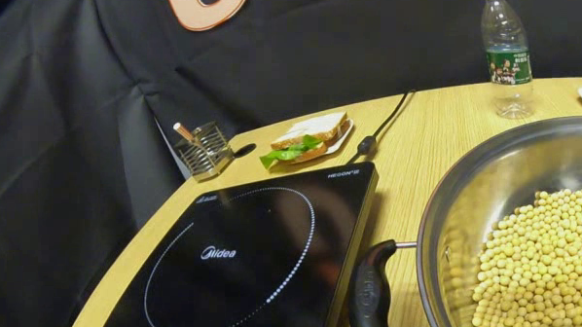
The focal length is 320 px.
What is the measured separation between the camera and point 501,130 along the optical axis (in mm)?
348

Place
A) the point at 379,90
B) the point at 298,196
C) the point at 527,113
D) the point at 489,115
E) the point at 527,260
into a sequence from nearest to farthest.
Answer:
the point at 527,260
the point at 298,196
the point at 527,113
the point at 489,115
the point at 379,90

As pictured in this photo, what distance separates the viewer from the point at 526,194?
0.647 feet

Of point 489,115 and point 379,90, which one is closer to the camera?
point 489,115

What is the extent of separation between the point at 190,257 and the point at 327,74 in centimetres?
57.8

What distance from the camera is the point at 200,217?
0.357m

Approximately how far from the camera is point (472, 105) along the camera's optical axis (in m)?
0.451

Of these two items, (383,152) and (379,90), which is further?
(379,90)

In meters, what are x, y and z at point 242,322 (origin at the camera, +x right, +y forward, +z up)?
(-0.040, 0.186, -0.118)

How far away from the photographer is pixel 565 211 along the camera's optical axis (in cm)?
17.0

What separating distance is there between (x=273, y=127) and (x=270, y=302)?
576 millimetres

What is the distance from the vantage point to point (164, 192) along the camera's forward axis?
89.5 cm

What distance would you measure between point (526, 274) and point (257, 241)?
0.214 meters

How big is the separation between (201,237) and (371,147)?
248 millimetres

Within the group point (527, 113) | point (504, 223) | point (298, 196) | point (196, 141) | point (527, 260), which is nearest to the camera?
point (527, 260)

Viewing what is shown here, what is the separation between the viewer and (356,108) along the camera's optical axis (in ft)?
2.091

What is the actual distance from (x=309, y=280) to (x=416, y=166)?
226 millimetres

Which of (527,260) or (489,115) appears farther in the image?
(489,115)

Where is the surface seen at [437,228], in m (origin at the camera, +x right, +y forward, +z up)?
(0.083, 0.160, -0.041)

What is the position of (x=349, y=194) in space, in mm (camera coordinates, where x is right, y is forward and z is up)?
(51, 268, -30)

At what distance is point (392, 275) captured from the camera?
22.5 cm

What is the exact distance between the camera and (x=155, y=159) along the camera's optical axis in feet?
2.872

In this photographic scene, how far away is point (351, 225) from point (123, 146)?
83.3cm
